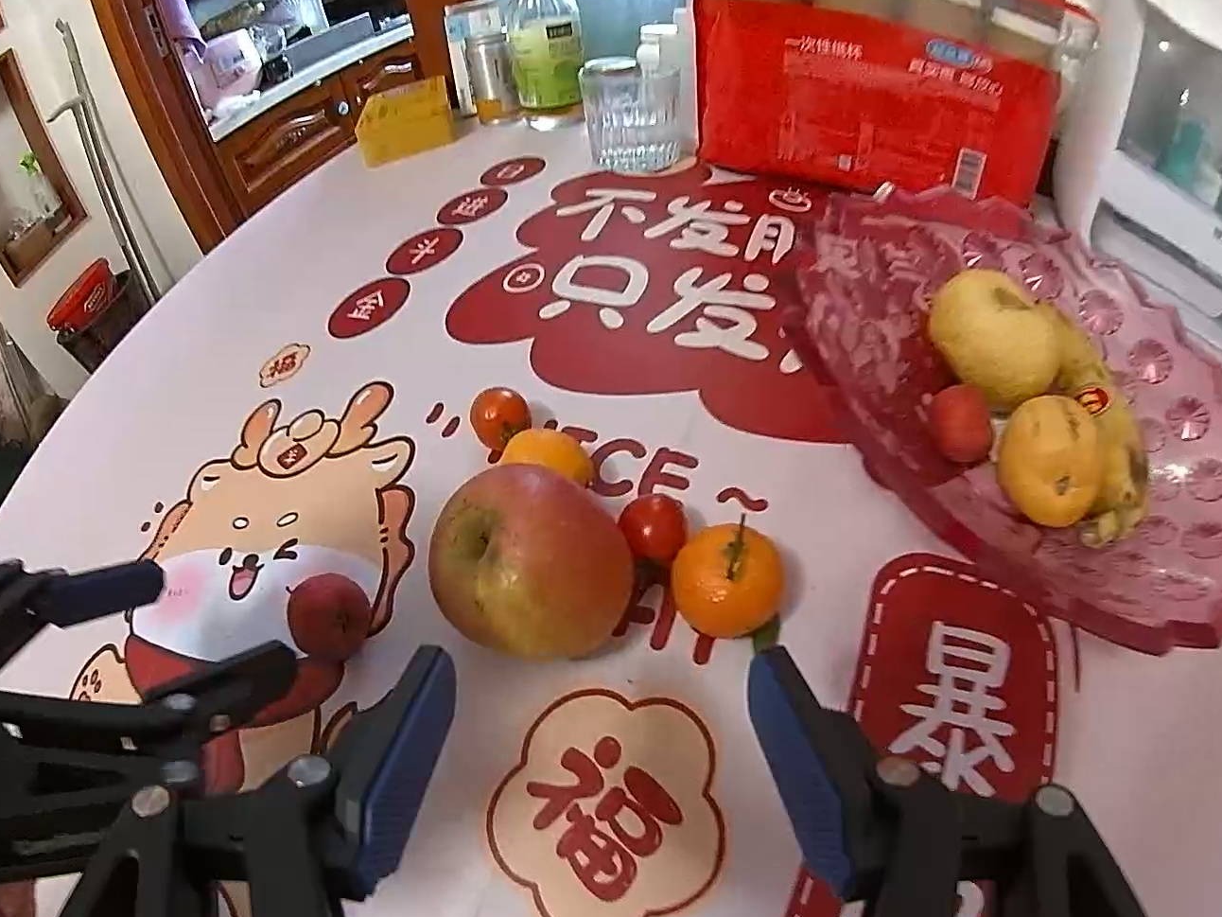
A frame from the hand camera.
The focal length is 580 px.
**Question:** Suppose another picture is butted against this photo's left edge. Is the yellow box located at (405,124) nearer that shared border than the opposite edge?
**Answer:** yes

**Question:** Which fits the blank to make this false, closer to or farther from: 'the mandarin located at (725,580) is ___ the camera than the red package'?
**Answer:** farther from

**Question:** If this photo were rotated 180 degrees, would the yellow box located at (405,124) end up right of centre?
**Answer:** yes

**Question:** Viewed upside down, would the mandarin located at (725,580) look lower in the photo than the red package?
**Answer:** no

